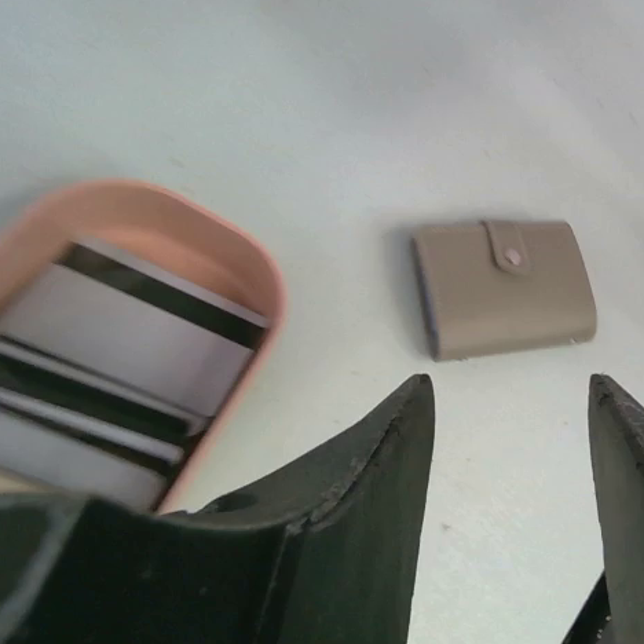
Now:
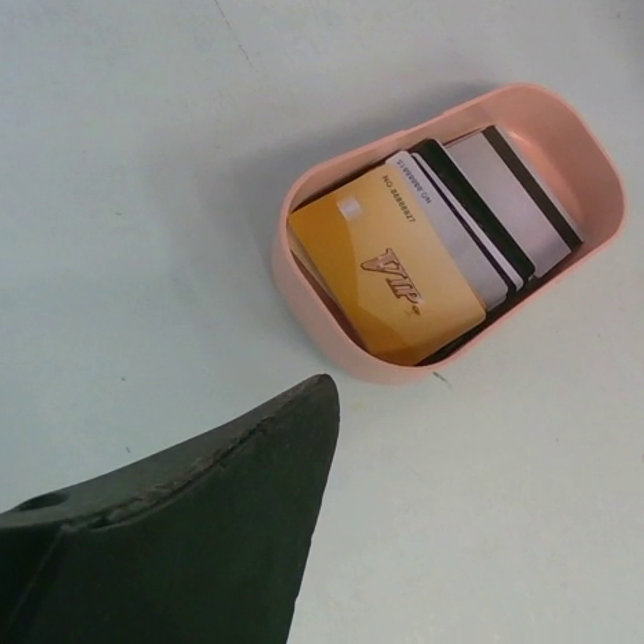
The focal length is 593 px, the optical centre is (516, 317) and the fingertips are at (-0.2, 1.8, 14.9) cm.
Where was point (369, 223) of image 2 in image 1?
out of view
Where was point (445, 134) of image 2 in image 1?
out of view
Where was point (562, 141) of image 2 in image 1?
[175, 220]
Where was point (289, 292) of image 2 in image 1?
out of view
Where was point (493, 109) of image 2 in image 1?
[62, 218]
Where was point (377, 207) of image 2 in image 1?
out of view
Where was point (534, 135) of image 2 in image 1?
[140, 223]
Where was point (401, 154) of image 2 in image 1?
out of view
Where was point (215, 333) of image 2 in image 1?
out of view
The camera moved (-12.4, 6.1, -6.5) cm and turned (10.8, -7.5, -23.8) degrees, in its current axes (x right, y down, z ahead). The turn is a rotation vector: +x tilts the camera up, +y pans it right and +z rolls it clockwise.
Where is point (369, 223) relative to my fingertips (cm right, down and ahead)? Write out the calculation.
Match in image 1: out of view, so can't triangulate
Estimated depth ~ 26.8 cm
Right of the camera = (x - centre x) * depth / focal length = (369 - 516) * 26.8 / 593 = -6.6 cm
Down from the camera = (y - centre y) * depth / focal length = (223 - 317) * 26.8 / 593 = -4.2 cm
From the fingertips = (right, down, depth) - fingertips = (-6.6, -4.2, 26.8) - (-0.2, 1.8, 14.9) = (-6.4, -6.0, 11.9) cm
Between the fingers? no
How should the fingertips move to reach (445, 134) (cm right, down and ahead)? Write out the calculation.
Match in image 1: out of view, so can't triangulate
Estimated depth ~ 31.8 cm
Right of the camera = (x - centre x) * depth / focal length = (445 - 516) * 31.8 / 593 = -3.8 cm
Down from the camera = (y - centre y) * depth / focal length = (134 - 317) * 31.8 / 593 = -9.8 cm
From the fingertips = (right, down, depth) - fingertips = (-3.8, -9.8, 31.8) - (-0.2, 1.8, 14.9) = (-3.6, -11.6, 16.9) cm
Between the fingers? no
